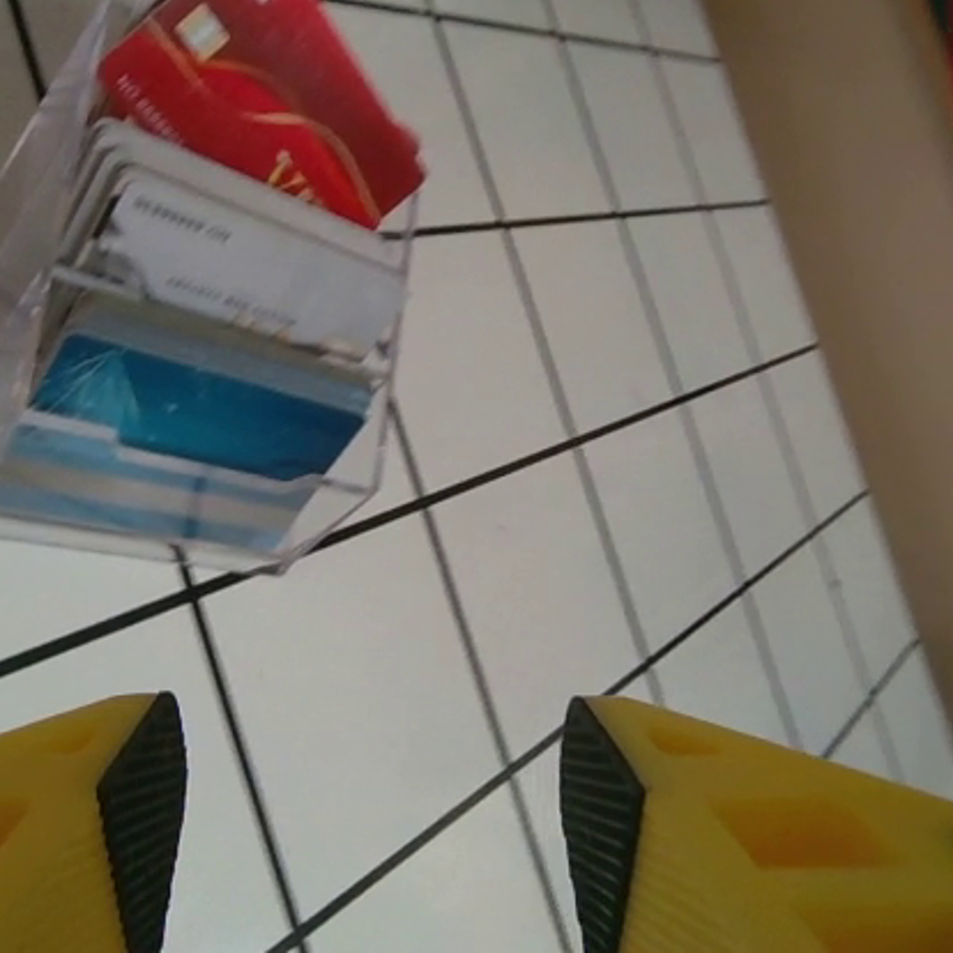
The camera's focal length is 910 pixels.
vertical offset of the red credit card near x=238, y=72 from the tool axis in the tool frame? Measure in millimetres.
46 up
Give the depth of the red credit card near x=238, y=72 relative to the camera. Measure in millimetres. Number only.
224
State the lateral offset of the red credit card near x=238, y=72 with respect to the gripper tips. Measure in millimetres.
32 to the left
